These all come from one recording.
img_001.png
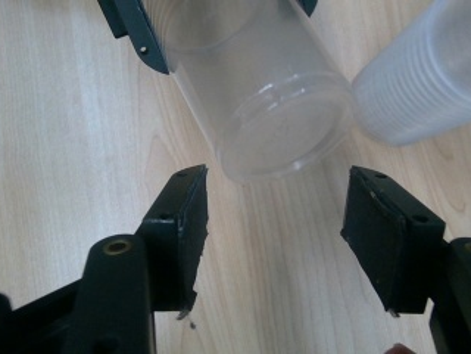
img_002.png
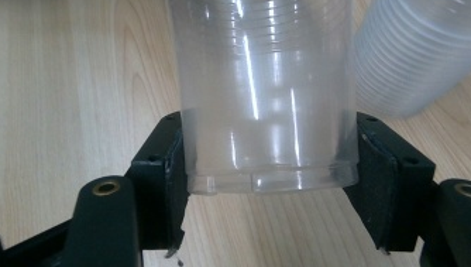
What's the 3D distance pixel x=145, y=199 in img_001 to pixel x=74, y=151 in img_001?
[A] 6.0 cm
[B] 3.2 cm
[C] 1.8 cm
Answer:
A
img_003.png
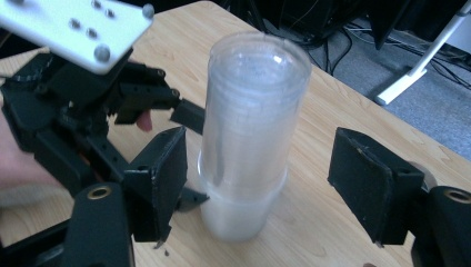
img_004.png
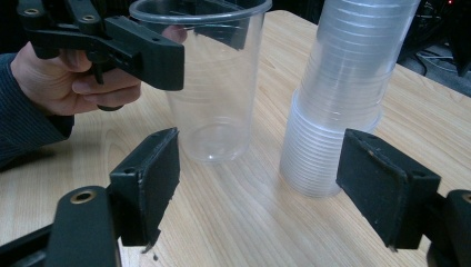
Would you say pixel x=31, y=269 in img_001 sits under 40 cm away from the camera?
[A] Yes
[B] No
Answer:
A
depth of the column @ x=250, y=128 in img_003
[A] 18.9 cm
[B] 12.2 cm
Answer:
B
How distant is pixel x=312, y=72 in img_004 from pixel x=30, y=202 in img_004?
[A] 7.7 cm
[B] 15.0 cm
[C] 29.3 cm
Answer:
C
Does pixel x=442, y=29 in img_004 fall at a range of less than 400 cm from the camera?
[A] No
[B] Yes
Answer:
B
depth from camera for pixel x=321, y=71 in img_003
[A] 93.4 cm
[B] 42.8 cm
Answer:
B
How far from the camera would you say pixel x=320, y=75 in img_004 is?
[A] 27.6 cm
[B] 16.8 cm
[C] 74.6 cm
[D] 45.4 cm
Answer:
B
